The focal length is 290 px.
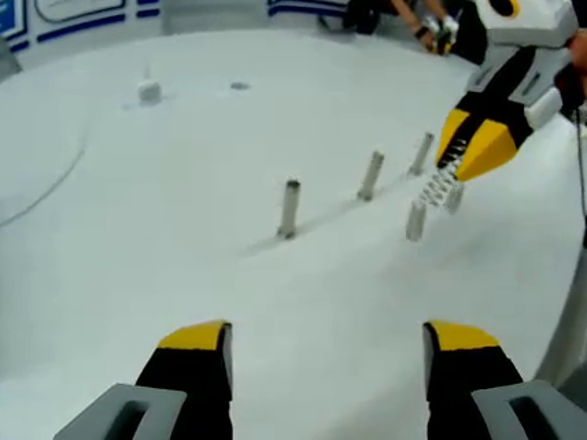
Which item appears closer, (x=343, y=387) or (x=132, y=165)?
(x=343, y=387)

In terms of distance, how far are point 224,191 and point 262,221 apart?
0.183ft

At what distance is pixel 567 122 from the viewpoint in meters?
0.93

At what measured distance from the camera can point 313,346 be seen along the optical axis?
19.3cm

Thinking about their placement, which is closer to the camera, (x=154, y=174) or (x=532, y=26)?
(x=532, y=26)

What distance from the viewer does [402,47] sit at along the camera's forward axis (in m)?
1.13

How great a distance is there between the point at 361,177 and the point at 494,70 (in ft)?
0.65

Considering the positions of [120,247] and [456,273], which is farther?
[456,273]

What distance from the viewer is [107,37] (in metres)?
1.39

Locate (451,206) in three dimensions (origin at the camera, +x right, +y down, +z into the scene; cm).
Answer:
(18.8, -1.3, 31.1)

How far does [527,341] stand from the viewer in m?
0.19

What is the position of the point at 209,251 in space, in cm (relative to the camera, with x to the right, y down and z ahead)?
(-7.1, 2.7, 23.9)

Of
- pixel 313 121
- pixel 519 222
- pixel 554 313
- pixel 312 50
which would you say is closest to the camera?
pixel 554 313

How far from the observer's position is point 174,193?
0.920ft

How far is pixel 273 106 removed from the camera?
1.456 feet

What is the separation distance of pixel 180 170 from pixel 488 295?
346 mm

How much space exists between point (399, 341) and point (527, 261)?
0.689 feet

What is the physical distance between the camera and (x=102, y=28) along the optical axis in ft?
4.33

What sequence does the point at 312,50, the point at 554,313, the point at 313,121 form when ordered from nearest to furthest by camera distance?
the point at 554,313 → the point at 313,121 → the point at 312,50

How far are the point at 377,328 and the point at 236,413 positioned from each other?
0.394ft

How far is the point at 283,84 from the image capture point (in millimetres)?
519

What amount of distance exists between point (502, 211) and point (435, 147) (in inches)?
6.24

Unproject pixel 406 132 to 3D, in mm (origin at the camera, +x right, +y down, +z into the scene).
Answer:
(188, -145, 444)
